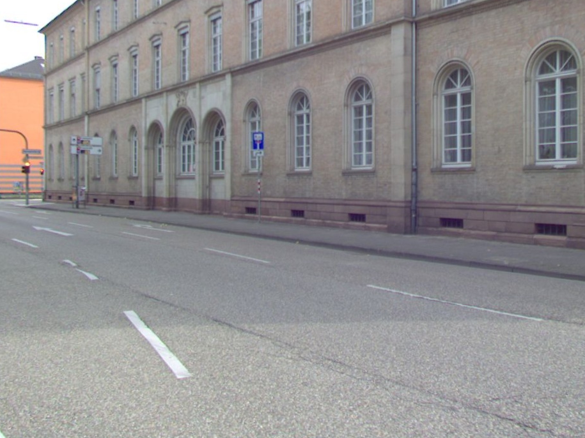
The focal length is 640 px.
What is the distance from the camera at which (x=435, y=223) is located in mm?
17031

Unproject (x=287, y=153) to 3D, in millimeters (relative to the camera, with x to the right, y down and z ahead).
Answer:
(-165, -2267, 22614)

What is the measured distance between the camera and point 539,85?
14.6 m

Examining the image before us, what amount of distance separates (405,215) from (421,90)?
3436mm

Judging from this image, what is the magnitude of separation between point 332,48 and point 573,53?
8.37 metres

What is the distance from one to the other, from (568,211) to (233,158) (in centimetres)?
1510

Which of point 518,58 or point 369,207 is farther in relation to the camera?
point 369,207

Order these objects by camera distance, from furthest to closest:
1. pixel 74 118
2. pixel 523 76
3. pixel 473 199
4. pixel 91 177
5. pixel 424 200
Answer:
pixel 74 118, pixel 91 177, pixel 424 200, pixel 473 199, pixel 523 76

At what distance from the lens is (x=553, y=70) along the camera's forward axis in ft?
48.0

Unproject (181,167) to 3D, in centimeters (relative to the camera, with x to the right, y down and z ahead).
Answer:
(-535, -247, 3141)

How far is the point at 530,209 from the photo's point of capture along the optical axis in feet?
47.8

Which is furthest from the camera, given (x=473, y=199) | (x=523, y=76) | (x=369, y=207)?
(x=369, y=207)

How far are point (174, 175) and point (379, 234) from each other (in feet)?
52.0

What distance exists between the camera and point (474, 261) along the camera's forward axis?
1232cm

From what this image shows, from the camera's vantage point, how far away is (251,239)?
62.3ft

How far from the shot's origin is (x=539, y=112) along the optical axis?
1458cm

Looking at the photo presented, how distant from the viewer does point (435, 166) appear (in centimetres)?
1715

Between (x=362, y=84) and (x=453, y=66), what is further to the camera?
(x=362, y=84)

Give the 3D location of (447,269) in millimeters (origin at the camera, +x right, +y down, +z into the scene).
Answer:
(2906, 913, 11818)

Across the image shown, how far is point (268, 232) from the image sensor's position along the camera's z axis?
2029 centimetres

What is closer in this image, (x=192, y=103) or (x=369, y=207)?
(x=369, y=207)

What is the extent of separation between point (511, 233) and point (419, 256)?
118 inches

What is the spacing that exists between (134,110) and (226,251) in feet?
74.2
